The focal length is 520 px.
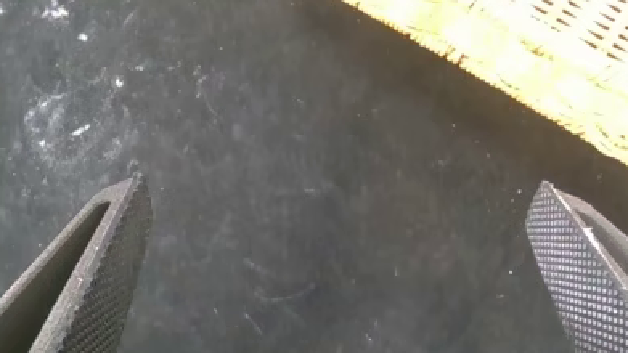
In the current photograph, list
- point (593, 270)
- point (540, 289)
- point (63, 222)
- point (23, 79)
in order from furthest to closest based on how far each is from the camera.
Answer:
point (23, 79), point (63, 222), point (540, 289), point (593, 270)

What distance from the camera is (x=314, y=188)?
0.915ft

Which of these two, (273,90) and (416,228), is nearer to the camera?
(416,228)

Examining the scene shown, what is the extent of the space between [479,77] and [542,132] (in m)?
0.042

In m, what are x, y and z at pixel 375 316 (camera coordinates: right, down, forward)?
(0.031, 0.071, 0.261)

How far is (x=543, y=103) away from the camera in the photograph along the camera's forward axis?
9.98 inches

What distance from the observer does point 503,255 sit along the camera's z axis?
10.09 inches

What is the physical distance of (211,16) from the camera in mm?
308

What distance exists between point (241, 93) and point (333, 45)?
0.057 metres

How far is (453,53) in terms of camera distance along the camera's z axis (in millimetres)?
269

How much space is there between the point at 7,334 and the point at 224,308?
190 millimetres

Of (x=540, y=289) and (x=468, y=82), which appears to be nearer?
(x=540, y=289)

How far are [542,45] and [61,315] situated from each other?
0.191 meters

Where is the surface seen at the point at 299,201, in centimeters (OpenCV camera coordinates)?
(-0.8, 1.4, 27.9)

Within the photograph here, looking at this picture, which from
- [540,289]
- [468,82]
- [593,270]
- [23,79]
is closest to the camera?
[593,270]

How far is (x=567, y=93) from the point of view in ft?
0.754

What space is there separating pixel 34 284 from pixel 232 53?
222 millimetres

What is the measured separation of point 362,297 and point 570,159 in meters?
0.123

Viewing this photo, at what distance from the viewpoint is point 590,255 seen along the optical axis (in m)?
0.101

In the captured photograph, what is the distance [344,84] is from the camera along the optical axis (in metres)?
0.287

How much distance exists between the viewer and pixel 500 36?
0.221 metres

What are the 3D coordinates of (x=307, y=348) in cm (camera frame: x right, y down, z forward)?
(-0.3, 8.9, 26.3)
